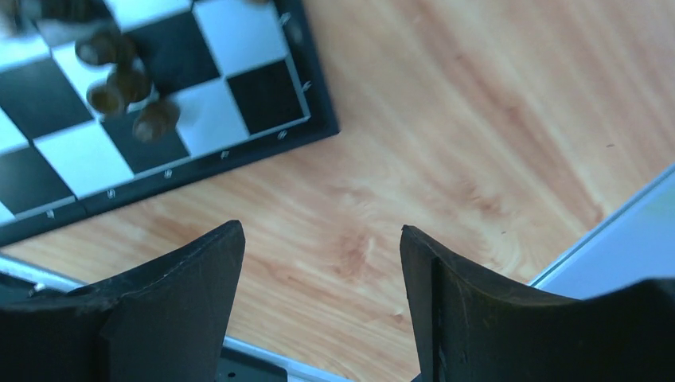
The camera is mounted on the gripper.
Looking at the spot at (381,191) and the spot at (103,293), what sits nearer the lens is the spot at (103,293).
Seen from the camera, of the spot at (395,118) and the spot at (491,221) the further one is the spot at (491,221).
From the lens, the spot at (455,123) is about 21 centimeters away.
